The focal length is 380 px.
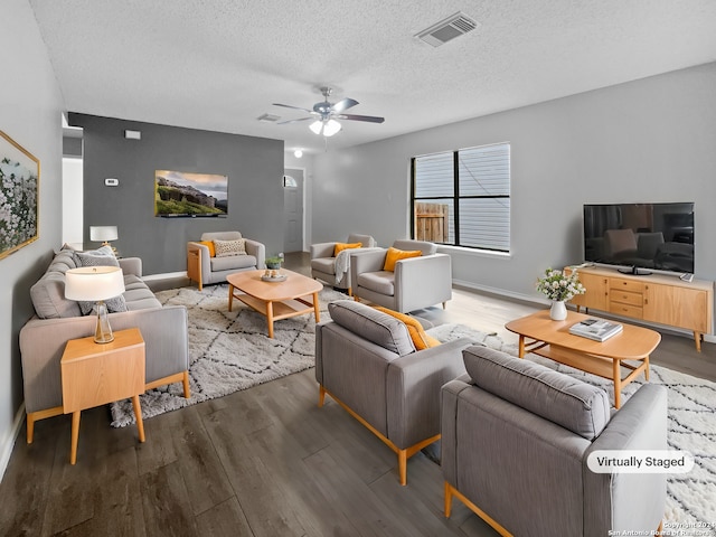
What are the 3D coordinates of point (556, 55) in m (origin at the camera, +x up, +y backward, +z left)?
(1.96, -3.51, -1.82)

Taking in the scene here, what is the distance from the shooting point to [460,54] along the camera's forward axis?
11.4 feet

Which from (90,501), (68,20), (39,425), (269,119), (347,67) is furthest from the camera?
(269,119)

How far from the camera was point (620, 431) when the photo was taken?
47.0 inches

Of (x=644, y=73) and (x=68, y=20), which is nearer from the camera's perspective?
(x=68, y=20)

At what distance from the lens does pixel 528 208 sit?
531 centimetres

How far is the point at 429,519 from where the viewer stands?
1.65 meters

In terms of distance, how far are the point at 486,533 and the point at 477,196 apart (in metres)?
5.30

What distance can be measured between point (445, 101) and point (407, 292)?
8.40ft

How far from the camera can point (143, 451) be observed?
82.7 inches

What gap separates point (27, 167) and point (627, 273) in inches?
214

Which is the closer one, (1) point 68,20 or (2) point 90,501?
(2) point 90,501

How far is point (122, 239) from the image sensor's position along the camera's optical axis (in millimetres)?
6309

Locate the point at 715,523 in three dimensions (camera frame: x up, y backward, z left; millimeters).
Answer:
(-1083, -1626, -1520)

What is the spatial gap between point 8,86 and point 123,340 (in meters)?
1.56

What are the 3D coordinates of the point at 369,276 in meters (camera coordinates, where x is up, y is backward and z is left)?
(-0.11, -4.83, -0.15)

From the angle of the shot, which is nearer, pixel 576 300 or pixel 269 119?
pixel 576 300

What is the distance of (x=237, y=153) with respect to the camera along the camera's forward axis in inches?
289

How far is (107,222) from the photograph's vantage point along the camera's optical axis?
6133 mm

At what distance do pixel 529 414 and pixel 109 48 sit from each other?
4.30m

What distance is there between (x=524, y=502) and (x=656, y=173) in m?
4.20

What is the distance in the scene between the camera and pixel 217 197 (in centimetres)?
720

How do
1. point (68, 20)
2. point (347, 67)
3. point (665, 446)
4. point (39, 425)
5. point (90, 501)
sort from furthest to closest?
point (347, 67) → point (68, 20) → point (39, 425) → point (90, 501) → point (665, 446)
